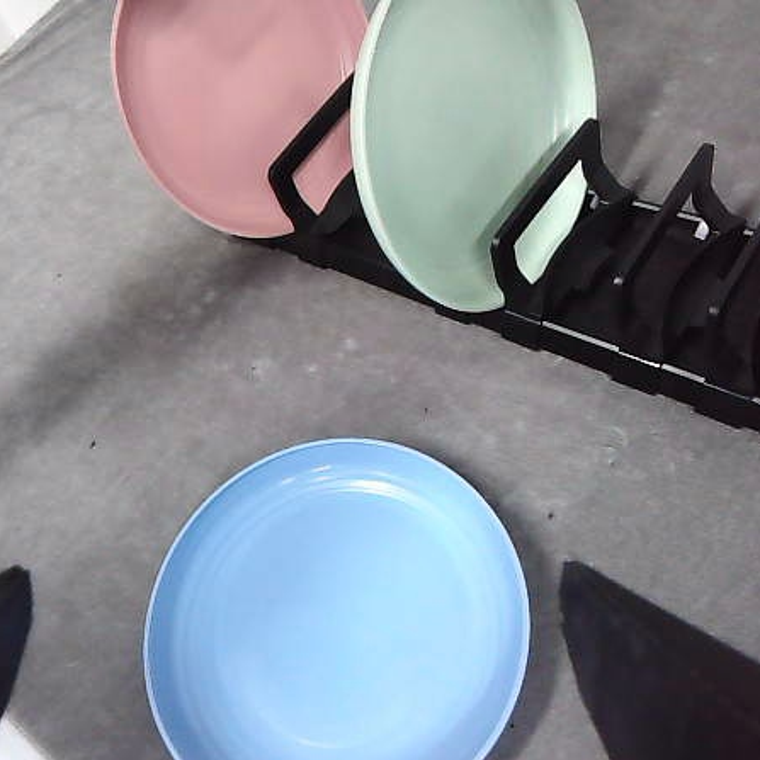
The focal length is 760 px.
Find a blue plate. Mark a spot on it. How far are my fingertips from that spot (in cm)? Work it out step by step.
Where the fingertips would meet: pixel (301, 589), depth ≈ 12.3 cm
Blue plate: pixel (337, 645), depth ≈ 39.3 cm
Ahead = object depth - fingertip depth = 39.3 - 12.3 = 27.0 cm
Right of the fingertips ≈ 2.0 cm
Down from the fingertips ≈ 9.3 cm
Total distance = √(ahead² + right² + down²) = √(27.0² + 2.0² + 9.3²) = 28.6 cm
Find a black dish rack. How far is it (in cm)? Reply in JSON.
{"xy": [674, 332], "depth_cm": 41.3}
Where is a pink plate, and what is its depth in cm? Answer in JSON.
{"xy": [220, 77], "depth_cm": 52.3}
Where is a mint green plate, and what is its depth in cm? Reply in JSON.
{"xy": [473, 89], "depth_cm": 43.4}
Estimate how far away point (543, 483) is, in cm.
41.4
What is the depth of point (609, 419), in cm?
42.2
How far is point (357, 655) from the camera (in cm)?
38.7
